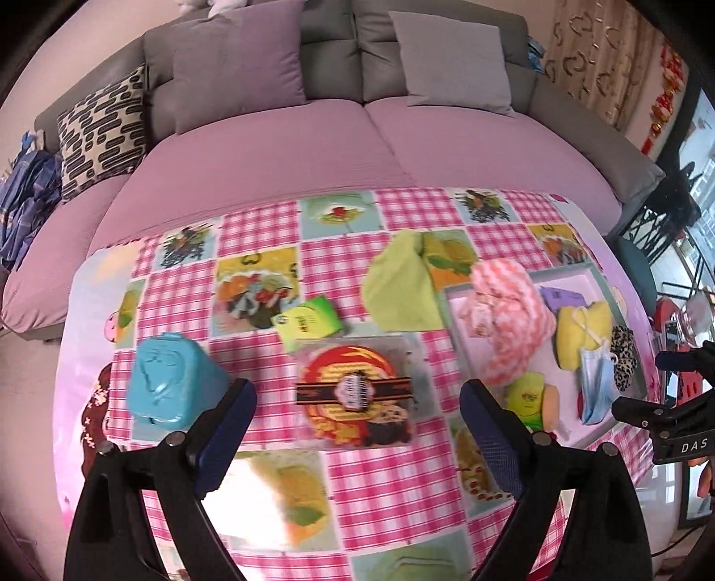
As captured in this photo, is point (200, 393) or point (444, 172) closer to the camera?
point (200, 393)

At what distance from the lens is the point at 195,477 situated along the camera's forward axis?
0.06 m

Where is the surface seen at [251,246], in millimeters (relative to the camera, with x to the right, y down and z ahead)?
(-147, -87, 360)

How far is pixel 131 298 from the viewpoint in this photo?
314 millimetres

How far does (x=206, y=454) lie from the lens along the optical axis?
6.9 centimetres

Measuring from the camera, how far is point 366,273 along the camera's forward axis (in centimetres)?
34.0

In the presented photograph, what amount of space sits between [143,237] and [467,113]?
0.90 m

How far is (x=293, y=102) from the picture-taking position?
0.61 m

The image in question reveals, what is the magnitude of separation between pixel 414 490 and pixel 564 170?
2.738ft

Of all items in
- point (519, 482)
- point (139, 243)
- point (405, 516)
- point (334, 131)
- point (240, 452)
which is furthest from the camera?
point (334, 131)

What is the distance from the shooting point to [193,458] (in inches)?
2.56

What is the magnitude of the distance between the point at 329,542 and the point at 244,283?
314mm

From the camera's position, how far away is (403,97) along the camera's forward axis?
70.5 centimetres

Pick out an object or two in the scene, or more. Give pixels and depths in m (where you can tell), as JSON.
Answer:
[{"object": "green cloth", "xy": [397, 286], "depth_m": 0.315}, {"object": "clear snack box", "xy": [357, 393]}, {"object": "checked tablecloth", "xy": [367, 487], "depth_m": 0.224}, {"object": "pink sofa", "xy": [312, 148], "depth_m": 0.515}, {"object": "small green packet", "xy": [309, 317], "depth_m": 0.284}, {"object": "teal container", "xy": [170, 384], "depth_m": 0.180}]

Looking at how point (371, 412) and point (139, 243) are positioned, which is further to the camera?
point (139, 243)

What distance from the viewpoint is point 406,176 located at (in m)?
0.50

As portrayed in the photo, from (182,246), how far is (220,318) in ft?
0.53

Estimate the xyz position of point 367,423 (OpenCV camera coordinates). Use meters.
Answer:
(0.008, 0.091, 0.201)
